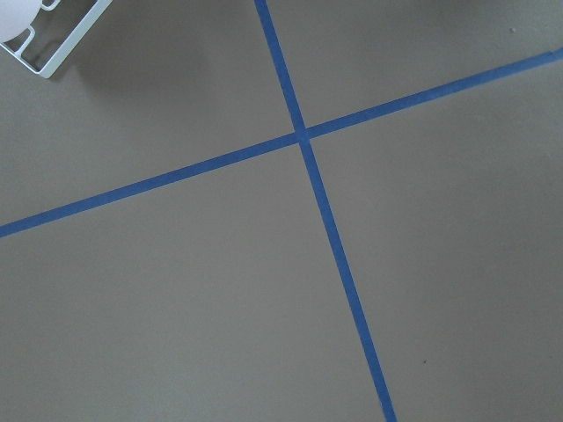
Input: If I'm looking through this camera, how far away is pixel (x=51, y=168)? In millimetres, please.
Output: Approx. 369 millimetres
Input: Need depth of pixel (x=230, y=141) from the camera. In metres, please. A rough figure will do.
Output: Approx. 0.37 metres
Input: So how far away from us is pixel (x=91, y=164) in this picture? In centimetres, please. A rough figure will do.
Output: Approx. 37 centimetres
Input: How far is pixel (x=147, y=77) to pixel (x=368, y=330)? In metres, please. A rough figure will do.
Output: Approx. 0.30 metres
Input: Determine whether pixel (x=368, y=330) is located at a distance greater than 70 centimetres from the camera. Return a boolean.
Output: False
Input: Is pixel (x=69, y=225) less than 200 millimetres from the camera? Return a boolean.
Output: False
